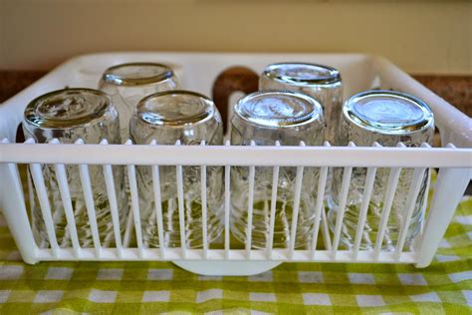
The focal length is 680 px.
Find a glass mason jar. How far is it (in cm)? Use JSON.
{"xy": [387, 133], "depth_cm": 55.5}
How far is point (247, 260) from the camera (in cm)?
58.1
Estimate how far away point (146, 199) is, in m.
0.617
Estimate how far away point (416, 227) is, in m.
0.602
